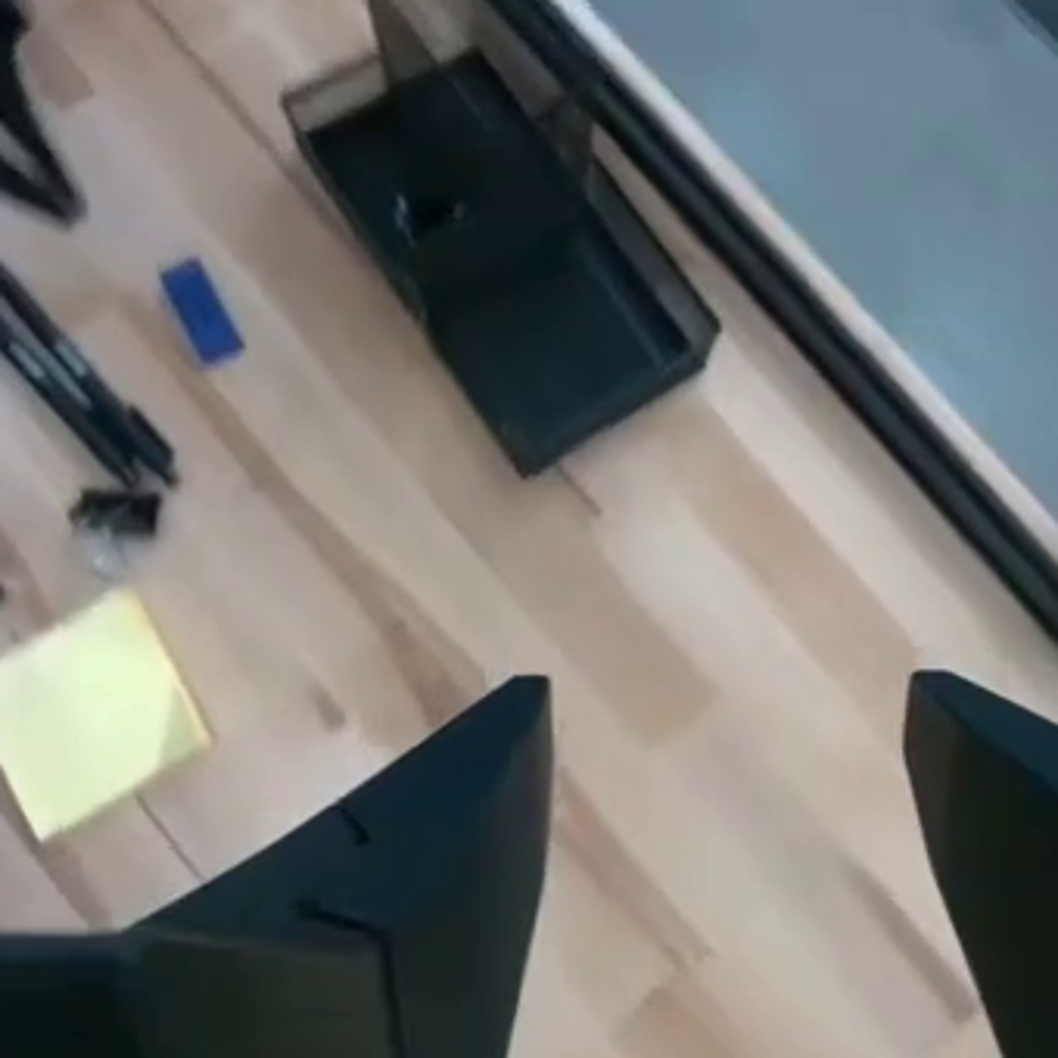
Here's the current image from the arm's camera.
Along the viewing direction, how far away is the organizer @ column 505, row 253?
around 0.475 m
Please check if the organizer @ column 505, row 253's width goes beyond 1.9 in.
yep
